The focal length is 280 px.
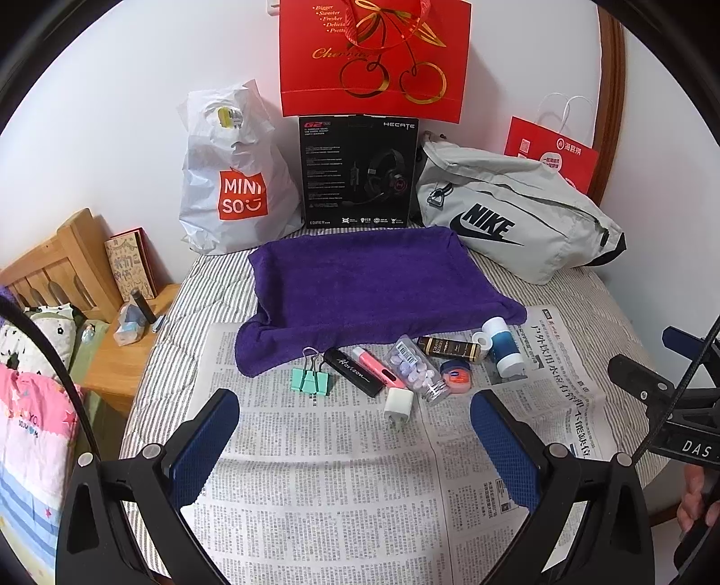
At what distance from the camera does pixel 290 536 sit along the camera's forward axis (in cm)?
18.4

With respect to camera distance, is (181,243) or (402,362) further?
(181,243)

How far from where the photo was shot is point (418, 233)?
478 millimetres

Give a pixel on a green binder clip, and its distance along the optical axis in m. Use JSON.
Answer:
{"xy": [310, 380], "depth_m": 0.297}

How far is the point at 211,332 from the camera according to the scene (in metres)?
0.353

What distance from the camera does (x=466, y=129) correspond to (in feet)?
1.543

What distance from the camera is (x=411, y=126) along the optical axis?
0.396m

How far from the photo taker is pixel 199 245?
46.5cm

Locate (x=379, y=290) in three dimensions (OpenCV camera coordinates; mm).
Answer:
(36, -32, 410)

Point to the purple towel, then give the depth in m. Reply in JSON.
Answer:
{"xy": [360, 288], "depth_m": 0.413}

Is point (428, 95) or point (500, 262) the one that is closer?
point (428, 95)

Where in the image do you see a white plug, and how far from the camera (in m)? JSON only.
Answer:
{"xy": [398, 403], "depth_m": 0.265}

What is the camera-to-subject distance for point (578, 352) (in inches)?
12.90

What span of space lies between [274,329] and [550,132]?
2.080 ft

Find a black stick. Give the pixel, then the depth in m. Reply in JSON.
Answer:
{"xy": [355, 371], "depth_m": 0.308}

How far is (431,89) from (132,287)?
0.898 meters

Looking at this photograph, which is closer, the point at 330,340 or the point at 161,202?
the point at 330,340

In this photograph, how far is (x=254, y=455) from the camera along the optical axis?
24.1cm

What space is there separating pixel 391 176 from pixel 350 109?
0.150 m

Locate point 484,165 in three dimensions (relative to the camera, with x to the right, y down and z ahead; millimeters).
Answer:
(229, -261, 404)

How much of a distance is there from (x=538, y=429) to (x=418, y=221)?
47.8 centimetres
